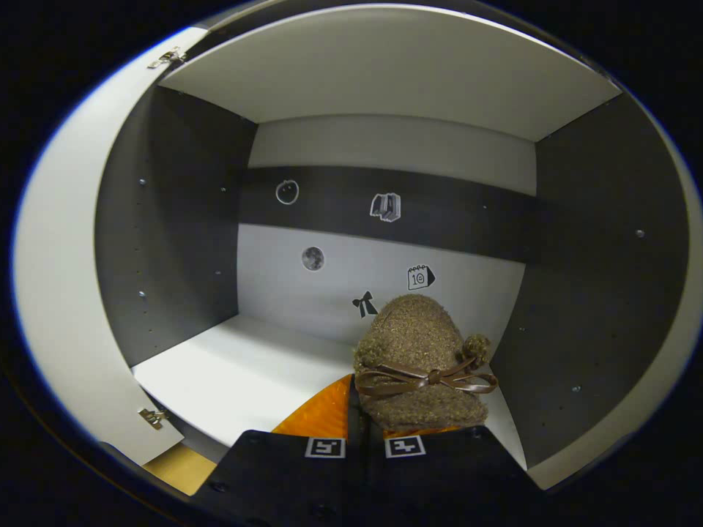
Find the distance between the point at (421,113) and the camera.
27.9 cm.
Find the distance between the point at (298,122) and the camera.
33.9 cm.
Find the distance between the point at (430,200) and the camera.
30.9 cm.
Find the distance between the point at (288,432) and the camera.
7.3 cm.
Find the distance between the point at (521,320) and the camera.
26.2 cm.
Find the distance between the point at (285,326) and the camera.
40.7 cm.
